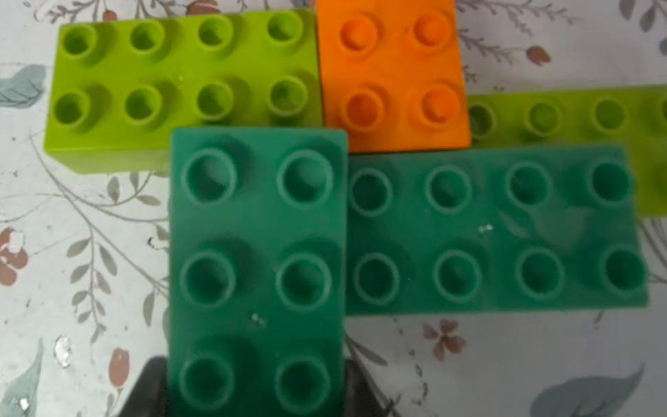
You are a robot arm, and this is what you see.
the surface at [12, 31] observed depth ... 0.13 m
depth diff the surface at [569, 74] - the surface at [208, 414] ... 0.06 m
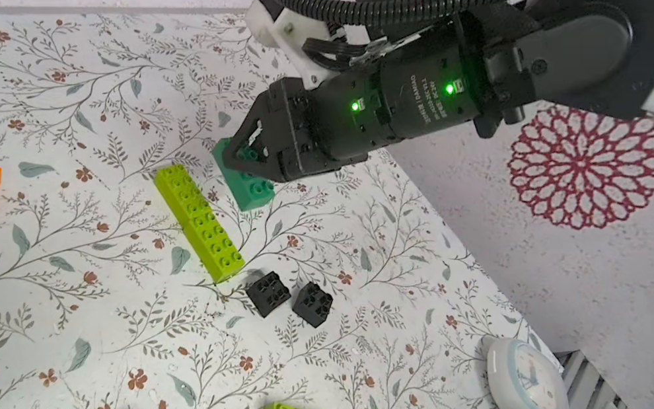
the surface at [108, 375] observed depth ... 0.32 m
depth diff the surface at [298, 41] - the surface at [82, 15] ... -0.21 m
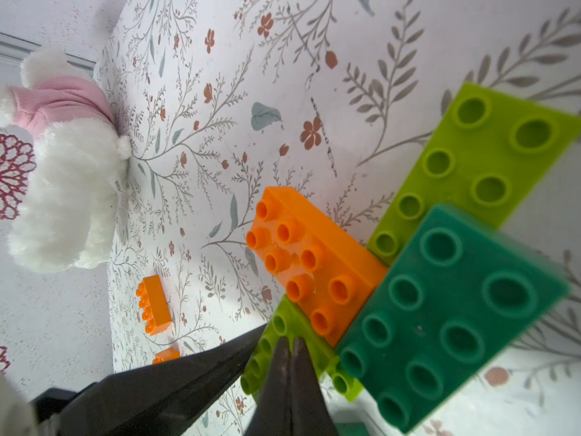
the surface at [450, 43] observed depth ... 0.09 m
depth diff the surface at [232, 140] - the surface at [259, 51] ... 0.03 m
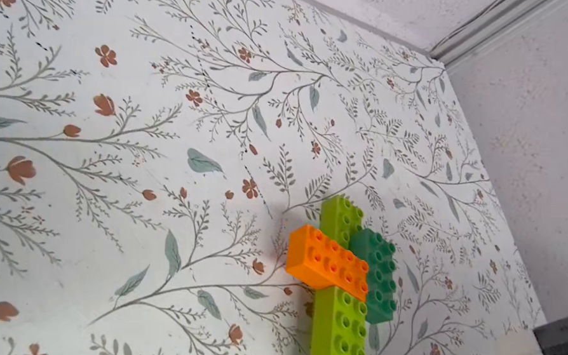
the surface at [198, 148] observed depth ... 0.32 m
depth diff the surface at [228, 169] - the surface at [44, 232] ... 0.11 m
